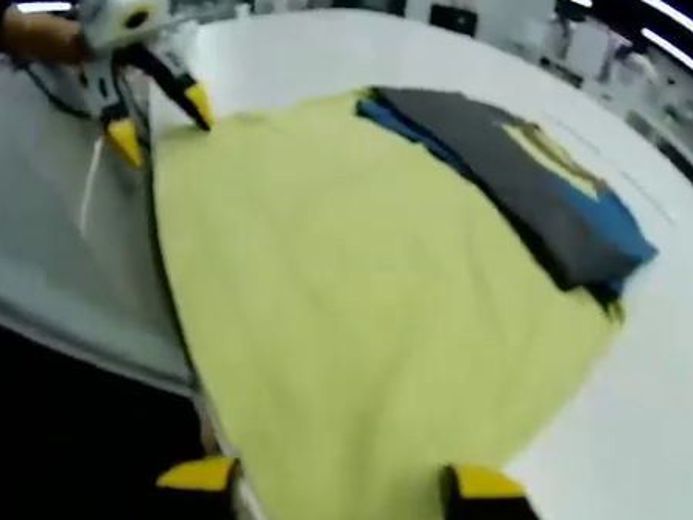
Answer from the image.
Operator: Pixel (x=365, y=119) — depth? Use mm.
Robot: About 309 mm from the camera.
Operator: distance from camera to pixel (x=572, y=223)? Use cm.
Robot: Roughly 21.7 cm.
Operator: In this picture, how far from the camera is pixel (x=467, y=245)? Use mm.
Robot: Close to 194 mm.
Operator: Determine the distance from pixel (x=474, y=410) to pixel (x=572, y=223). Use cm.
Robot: Roughly 18.4 cm in a straight line.
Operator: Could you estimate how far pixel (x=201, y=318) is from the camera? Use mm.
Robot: I'd estimate 146 mm.
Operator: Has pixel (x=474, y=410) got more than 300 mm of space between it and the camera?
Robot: nope
